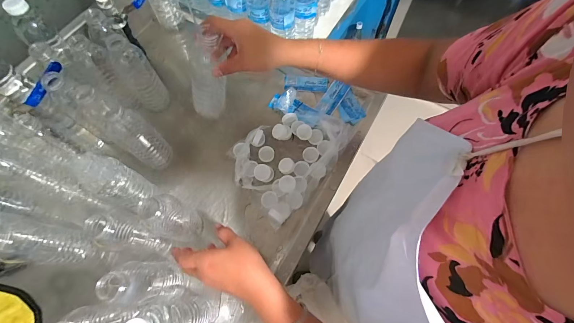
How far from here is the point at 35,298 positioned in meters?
0.458

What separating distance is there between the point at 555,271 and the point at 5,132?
64.5cm

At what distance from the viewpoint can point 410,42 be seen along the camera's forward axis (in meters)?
0.388

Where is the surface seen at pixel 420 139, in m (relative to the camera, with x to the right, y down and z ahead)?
(0.138, -0.023, 0.285)

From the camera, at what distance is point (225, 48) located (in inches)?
17.66

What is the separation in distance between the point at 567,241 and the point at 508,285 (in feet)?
0.129

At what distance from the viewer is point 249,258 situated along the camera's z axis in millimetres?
350

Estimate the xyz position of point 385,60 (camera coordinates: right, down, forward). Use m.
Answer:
(0.142, -0.146, 0.398)

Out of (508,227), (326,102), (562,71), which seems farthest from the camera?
(326,102)

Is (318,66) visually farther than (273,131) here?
No

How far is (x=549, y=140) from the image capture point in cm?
18.0

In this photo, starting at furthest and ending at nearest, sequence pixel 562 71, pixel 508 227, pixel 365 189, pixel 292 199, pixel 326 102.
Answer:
pixel 326 102
pixel 292 199
pixel 365 189
pixel 562 71
pixel 508 227

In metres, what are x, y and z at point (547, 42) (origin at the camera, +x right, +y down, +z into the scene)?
(0.205, -0.094, 0.218)

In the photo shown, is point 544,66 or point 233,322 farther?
point 233,322

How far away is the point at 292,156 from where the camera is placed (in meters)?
0.551

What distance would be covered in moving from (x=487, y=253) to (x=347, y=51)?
0.317 meters

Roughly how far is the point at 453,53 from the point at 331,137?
0.249 meters

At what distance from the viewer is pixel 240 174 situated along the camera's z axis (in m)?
0.534

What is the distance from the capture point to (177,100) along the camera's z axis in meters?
0.806

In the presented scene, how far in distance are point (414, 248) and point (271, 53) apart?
0.316m

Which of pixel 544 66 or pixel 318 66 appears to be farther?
pixel 318 66

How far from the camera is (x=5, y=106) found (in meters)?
0.439

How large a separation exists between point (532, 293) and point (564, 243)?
0.032 m
